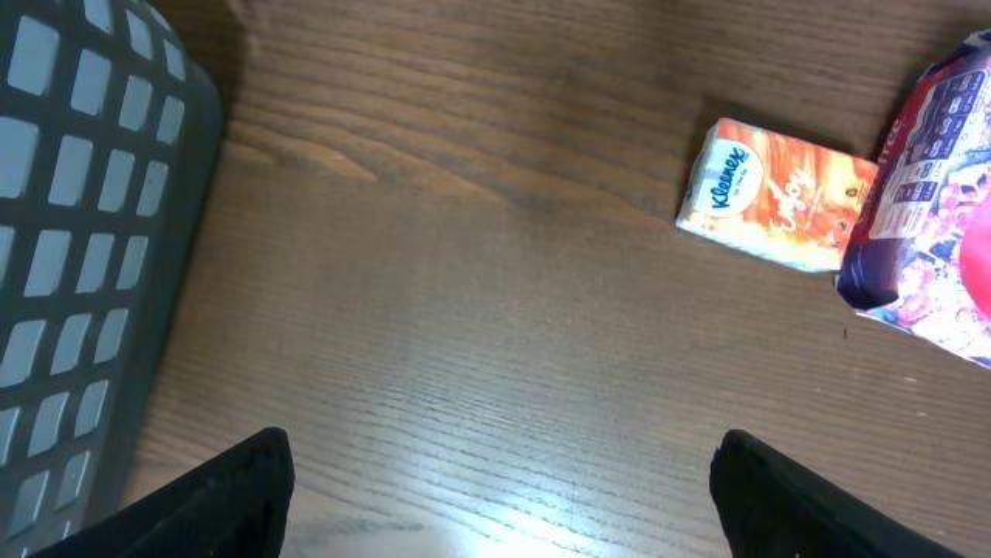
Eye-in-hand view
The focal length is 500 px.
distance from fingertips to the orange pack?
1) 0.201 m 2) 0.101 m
1
